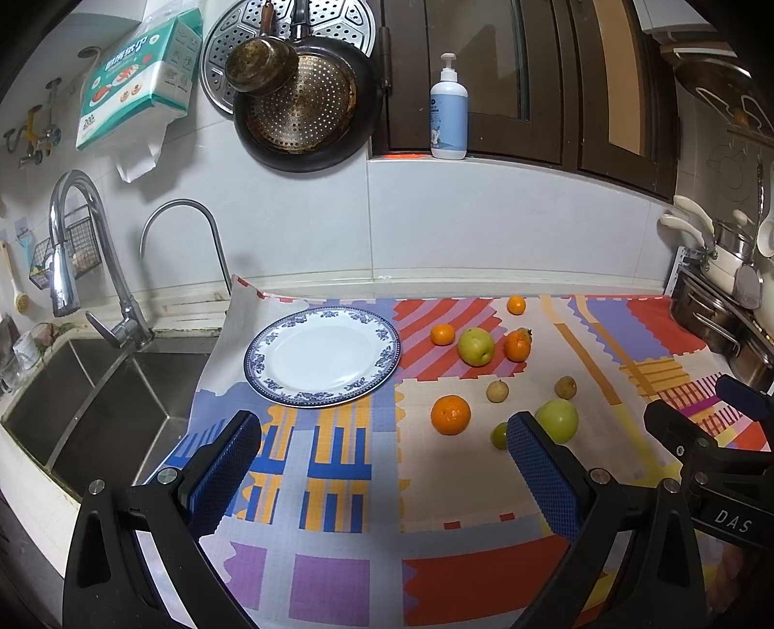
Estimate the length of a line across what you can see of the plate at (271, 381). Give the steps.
Actual size: about 21.5 cm
Opposite edges: (243, 366), (399, 348)
Apparent size = sqrt((399 - 243)^2 + (366 - 348)^2) = 157 px
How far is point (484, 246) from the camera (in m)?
0.47
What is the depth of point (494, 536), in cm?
19.3
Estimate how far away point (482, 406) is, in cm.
32.0
